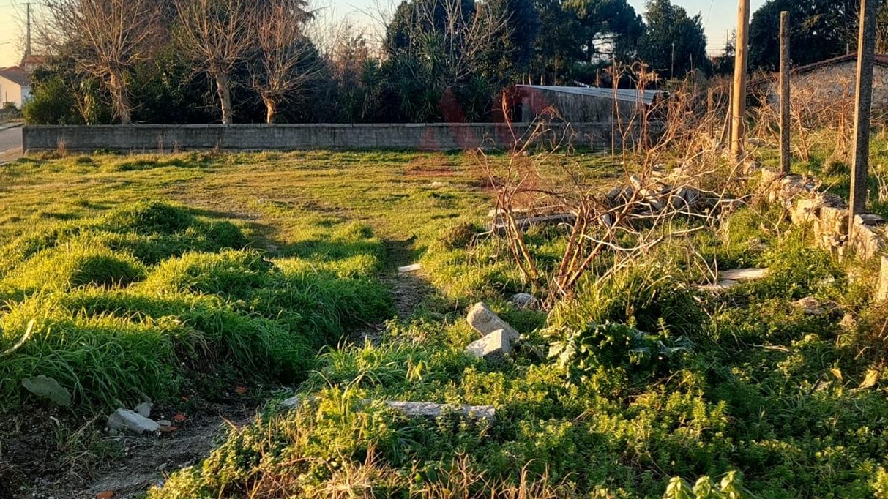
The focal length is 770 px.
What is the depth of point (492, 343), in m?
5.066
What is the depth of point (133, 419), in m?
4.512
